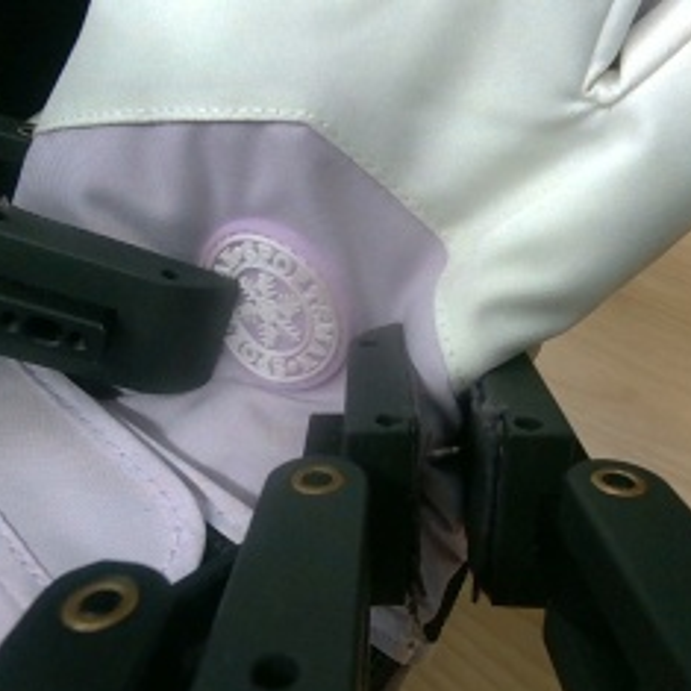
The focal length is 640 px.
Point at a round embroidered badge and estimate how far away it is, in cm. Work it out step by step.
Pixel: (283, 339)
Opposite edges: (259, 236), (295, 385)
Apparent span = sqrt((295 - 259)^2 + (385 - 236)^2) = 153 px
Physical span ≈ 2.4 cm
Distance = focal length * physical span / apparent span = 640 * 2.4 / 153 = 10.0 cm
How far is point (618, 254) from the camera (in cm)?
8.4
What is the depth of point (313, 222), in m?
0.093
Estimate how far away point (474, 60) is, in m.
0.081
